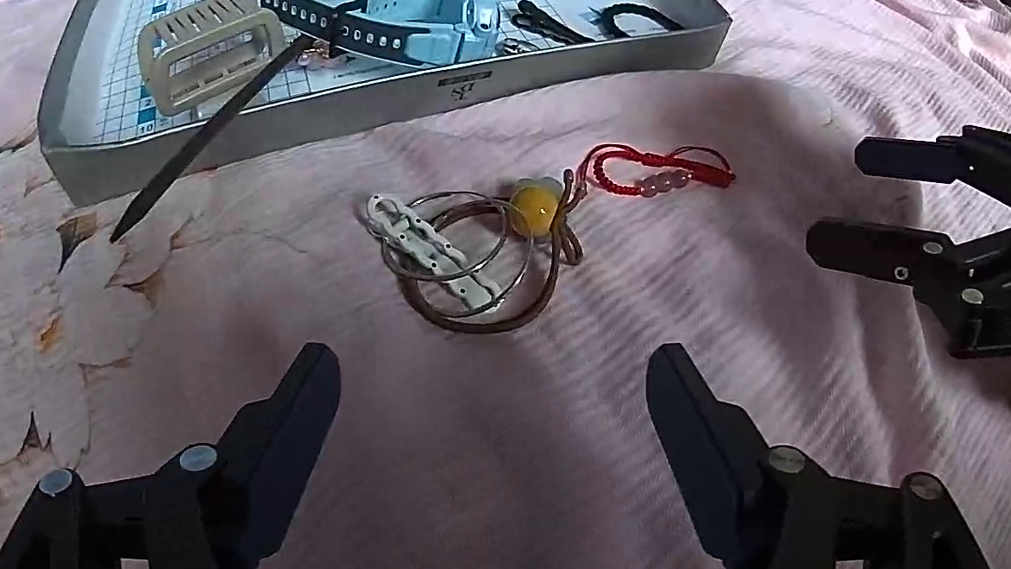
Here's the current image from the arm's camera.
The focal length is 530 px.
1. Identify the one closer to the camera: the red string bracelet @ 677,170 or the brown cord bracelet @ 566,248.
the brown cord bracelet
